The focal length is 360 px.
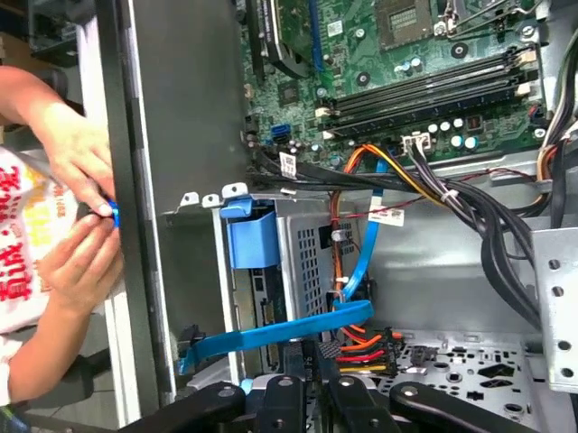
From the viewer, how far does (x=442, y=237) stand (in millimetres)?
297

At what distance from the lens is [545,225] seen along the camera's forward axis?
20.3cm

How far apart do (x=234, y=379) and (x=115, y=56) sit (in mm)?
210

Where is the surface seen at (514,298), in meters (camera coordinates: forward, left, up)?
(0.168, -0.108, -0.037)

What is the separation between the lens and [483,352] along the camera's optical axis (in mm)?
271

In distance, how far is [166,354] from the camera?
0.22 metres

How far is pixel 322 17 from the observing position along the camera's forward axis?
320mm

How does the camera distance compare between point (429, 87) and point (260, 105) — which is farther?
point (260, 105)

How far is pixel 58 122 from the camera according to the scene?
47.0cm

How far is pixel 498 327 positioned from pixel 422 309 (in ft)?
0.19

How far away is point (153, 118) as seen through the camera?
229 mm

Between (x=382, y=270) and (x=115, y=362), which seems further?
(x=115, y=362)

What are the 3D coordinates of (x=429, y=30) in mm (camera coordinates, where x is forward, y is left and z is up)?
(276, -111, 148)

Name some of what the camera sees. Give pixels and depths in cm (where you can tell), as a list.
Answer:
- cage wall [307,262]: 22.4 cm
- black plug [185,346]: 13.5 cm
- flat blue cable [281,329]

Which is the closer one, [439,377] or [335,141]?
[439,377]

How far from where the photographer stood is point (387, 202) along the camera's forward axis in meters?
0.29

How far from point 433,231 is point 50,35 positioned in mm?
2177

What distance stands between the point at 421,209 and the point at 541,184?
93 mm
